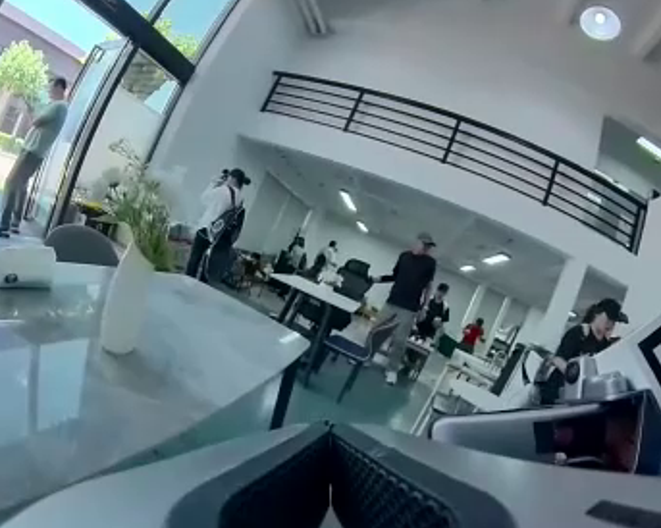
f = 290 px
Point (290, 56) is at a depth of 15.2 ft.
Point (513, 68) is at a depth of 12.3 ft.
Point (237, 282) is at a depth of 18.9 ft.
Point (394, 245) is at a depth of 21.4 ft.
